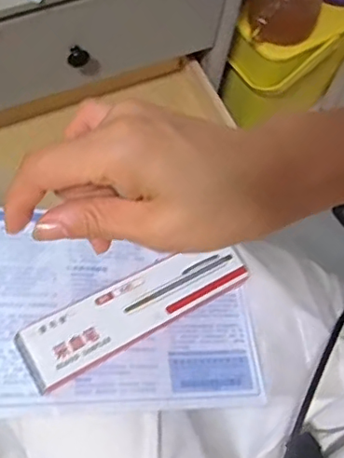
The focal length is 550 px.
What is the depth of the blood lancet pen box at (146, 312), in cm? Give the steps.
Opposite edges: (27, 365), (233, 248)
Physical size: about 15.5 cm
Size in pixels = sqrt((233 - 27)^2 + (365 - 248)^2) = 237 px
Distance from the camera = focal length * physical size / size in pixels = 550 * 15.5 / 237 = 36.0 cm
